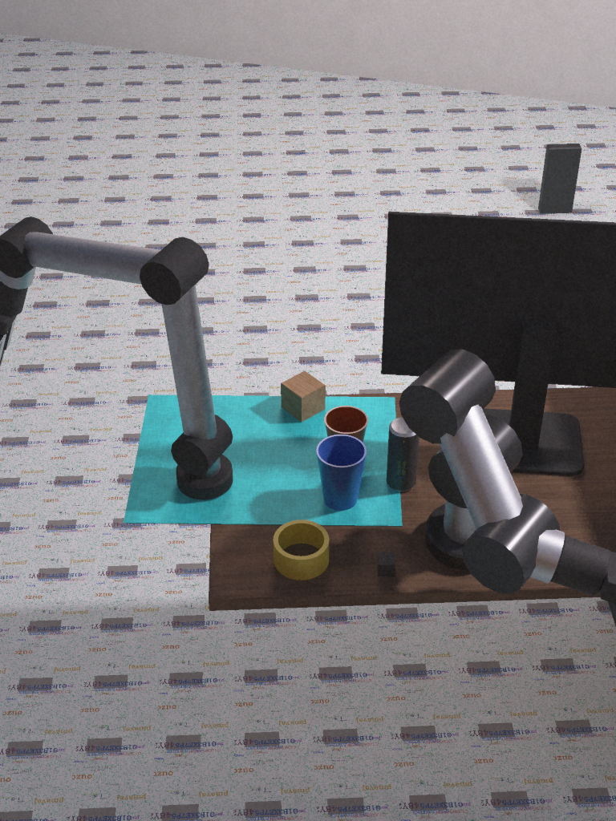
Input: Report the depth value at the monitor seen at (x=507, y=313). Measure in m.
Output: Approx. 2.04 m
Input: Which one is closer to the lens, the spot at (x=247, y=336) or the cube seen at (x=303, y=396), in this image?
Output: The cube seen at (x=303, y=396)
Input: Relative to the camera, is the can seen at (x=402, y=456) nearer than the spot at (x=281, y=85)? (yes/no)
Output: Yes
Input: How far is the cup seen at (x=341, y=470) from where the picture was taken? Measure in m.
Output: Approx. 2.01 m
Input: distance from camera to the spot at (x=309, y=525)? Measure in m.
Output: Approx. 2.00 m
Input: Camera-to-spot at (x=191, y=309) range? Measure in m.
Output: Approx. 1.89 m
